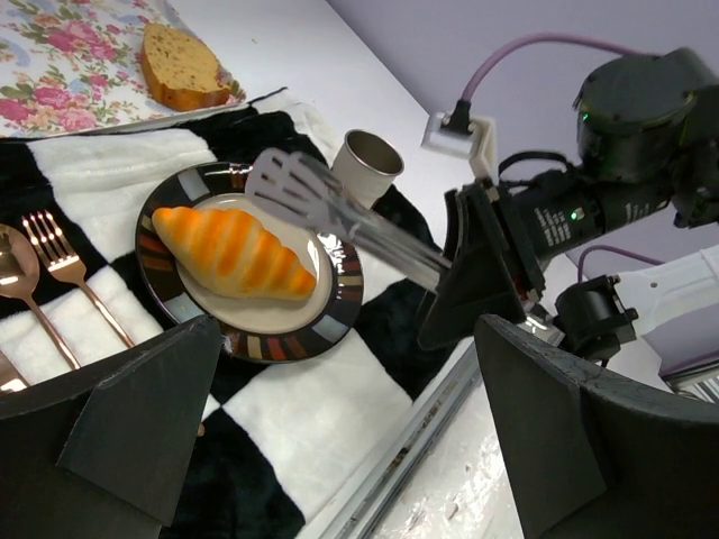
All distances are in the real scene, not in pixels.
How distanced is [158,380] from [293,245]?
0.365 metres

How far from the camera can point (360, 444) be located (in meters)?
0.393

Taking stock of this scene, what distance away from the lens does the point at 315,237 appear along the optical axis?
48.3 cm

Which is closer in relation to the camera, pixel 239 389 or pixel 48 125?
pixel 239 389

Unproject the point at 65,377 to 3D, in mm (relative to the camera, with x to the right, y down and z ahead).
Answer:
(-63, 22, 92)

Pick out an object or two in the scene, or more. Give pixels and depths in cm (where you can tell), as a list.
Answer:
- small metal cup (369, 166)
- golden-brown toasted slice (180, 65): 50.7 cm
- orange-yellow ridged croissant (234, 252): 36.7 cm
- striped-rim plate (281, 343): 39.0 cm
- floral napkin (67, 56): 45.6 cm

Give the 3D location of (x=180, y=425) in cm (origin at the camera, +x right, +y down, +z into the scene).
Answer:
(-5.0, 4.1, 11.9)

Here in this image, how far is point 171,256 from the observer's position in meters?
0.379

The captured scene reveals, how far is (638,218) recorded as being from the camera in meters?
0.305

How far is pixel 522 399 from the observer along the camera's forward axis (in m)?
0.110

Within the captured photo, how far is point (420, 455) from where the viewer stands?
429mm

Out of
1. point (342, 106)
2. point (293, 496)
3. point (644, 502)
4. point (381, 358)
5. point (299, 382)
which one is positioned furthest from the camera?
point (342, 106)

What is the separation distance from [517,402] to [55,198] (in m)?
0.395

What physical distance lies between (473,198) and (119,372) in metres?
0.243

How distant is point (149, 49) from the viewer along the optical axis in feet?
1.612

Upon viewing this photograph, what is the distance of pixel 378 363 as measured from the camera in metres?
0.449

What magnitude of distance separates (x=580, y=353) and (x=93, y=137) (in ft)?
1.813
